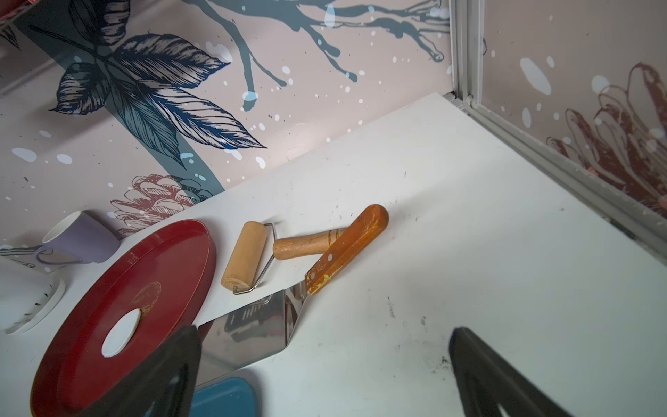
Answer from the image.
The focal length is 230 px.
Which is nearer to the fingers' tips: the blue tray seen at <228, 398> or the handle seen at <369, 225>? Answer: the handle
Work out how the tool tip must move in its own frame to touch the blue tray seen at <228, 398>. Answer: left: 114 mm, down: 191 mm, forward: 72 mm
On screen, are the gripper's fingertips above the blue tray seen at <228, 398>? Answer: yes
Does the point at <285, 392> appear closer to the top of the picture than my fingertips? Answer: no
